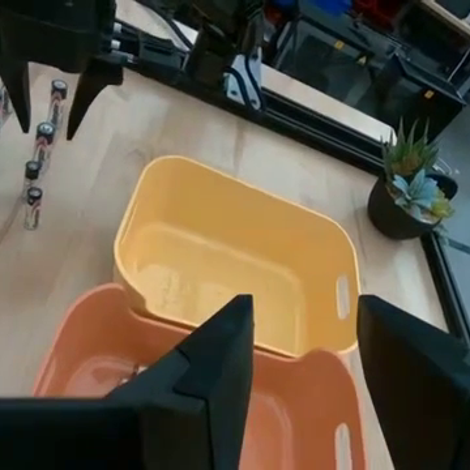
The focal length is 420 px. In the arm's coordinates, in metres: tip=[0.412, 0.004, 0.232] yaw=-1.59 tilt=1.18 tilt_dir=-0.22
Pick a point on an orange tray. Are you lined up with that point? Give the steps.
Orange tray: pixel (111, 341)
Going straight down, the gripper lands: below the picture
Error right in the picture ~ -0.035 m
Error up in the picture ~ 0.087 m
Picture right, in the arm's axes = (cos(yaw), sin(yaw)) = (cos(-1.59), sin(-1.59)) = (-0.019, -1.000)
Picture up, in the arm's axes = (-sin(yaw), cos(yaw)) = (1.000, -0.019)
Move = error right * picture right + error up * picture up = -0.035 * (-0.019, -1.000) + 0.087 * (1.000, -0.019) = (0.088, 0.033) m
New position = tip + move = (0.412, 0.004) + (0.088, 0.033) = (0.500, 0.037) m
Distance to move = sqrt(0.088**2 + 0.033**2) = 0.094 m
Lined up (within 0.02 m)? 0.094 >= 0.02, so no
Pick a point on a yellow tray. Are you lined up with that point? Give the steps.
Yellow tray: pixel (218, 242)
Going straight down, the gripper lands: below the picture
Error right in the picture ~ 0.038 m
Error up in the picture ~ 0.226 m
Picture right, in the arm's axes = (cos(yaw), sin(yaw)) = (cos(-1.59), sin(-1.59)) = (-0.019, -1.000)
Picture up, in the arm's axes = (-sin(yaw), cos(yaw)) = (1.000, -0.019)
Move = error right * picture right + error up * picture up = 0.038 * (-0.019, -1.000) + 0.226 * (1.000, -0.019) = (0.225, -0.042) m
New position = tip + move = (0.412, 0.004) + (0.225, -0.042) = (0.637, -0.038) m
Distance to move = sqrt(0.225**2 + (-0.042)**2) = 0.229 m
Lined up (within 0.02 m)? 0.229 >= 0.02, so no
